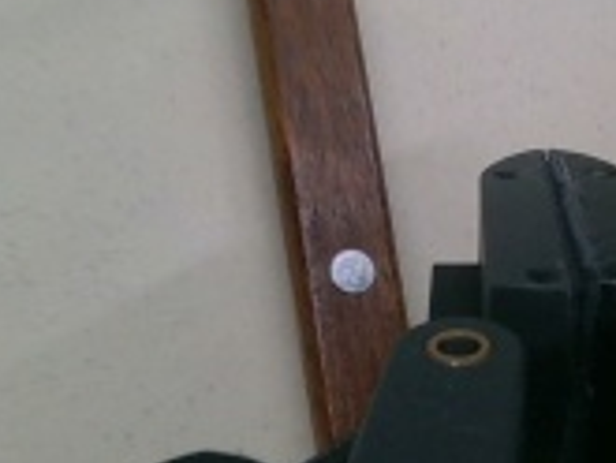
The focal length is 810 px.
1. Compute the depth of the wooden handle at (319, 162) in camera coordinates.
The depth is 120 mm.
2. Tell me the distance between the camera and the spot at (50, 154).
It's 124 mm away.
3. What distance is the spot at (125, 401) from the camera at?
Roughly 113 mm from the viewpoint.
